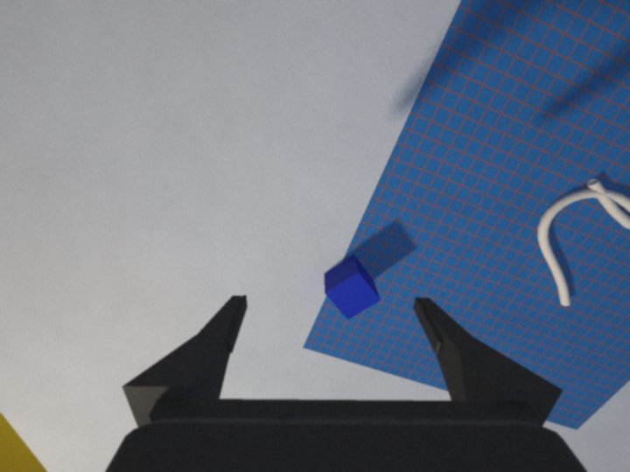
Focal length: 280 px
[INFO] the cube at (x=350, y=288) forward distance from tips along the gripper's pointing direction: 53 mm
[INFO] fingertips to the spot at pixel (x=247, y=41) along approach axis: 94 mm
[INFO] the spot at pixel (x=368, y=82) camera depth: 186 mm
